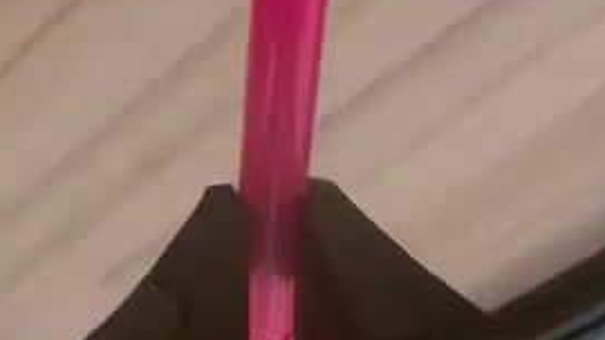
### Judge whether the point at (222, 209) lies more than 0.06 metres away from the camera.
yes

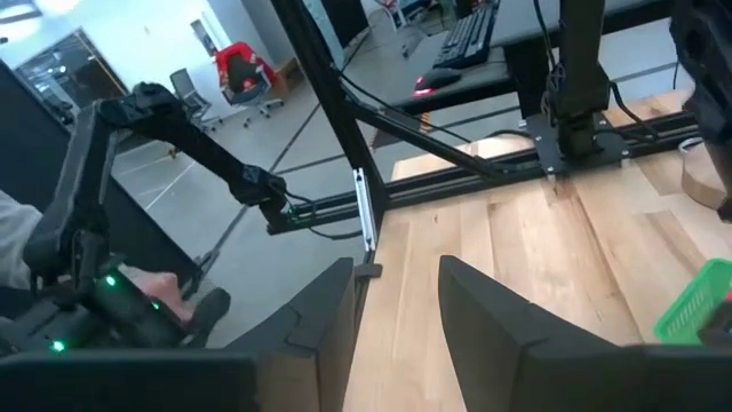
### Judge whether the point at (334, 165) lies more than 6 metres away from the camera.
no

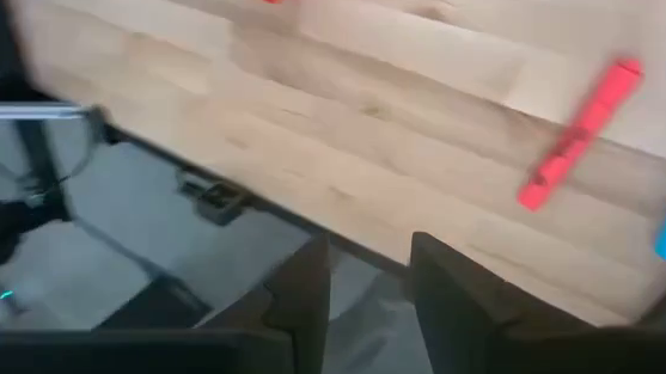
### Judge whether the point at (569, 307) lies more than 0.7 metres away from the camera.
no

